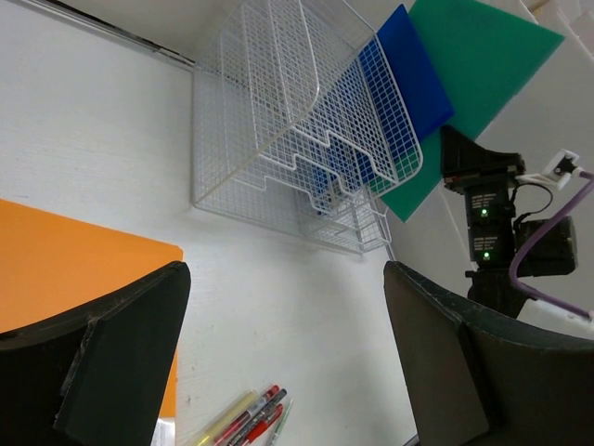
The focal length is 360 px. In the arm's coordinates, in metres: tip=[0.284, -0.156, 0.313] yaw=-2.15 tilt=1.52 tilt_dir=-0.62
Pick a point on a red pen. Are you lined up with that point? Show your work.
Red pen: pixel (264, 425)
Going straight down, the gripper lands at: (72, 387)
Gap right in the picture: about 0.223 m
Gap up in the picture: about -0.013 m
Picture right, in the arm's axes = (cos(yaw), sin(yaw)) = (cos(-2.15), sin(-2.15)) = (-0.547, -0.837)
Picture up, in the arm's axes = (-sin(yaw), cos(yaw)) = (0.837, -0.547)
Move = gap right * picture right + gap up * picture up = 0.223 * (-0.547, -0.837) + (-0.013) * (0.837, -0.547) = (-0.133, -0.180) m
Target = tip + move = (0.284, -0.156) + (-0.133, -0.180) = (0.151, -0.336) m
Length of the move = sqrt((-0.133)^2 + (-0.180)^2) = 0.224 m
Lined up (within 0.02 m)? 0.224 >= 0.02, so no
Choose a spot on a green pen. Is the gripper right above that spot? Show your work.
Green pen: pixel (285, 415)
Going straight down, the gripper lands at: (72, 387)
Gap right in the picture: about 0.260 m
Gap up in the picture: about 0.001 m
Picture right, in the arm's axes = (cos(yaw), sin(yaw)) = (cos(-2.15), sin(-2.15)) = (-0.547, -0.837)
Picture up, in the arm's axes = (-sin(yaw), cos(yaw)) = (0.837, -0.547)
Move = gap right * picture right + gap up * picture up = 0.260 * (-0.547, -0.837) + 0.001 * (0.837, -0.547) = (-0.141, -0.218) m
Target = tip + move = (0.284, -0.156) + (-0.141, -0.218) = (0.143, -0.374) m
Length of the move = sqrt((-0.141)^2 + (-0.218)^2) = 0.260 m
Lined up (within 0.02 m)? 0.260 >= 0.02, so no
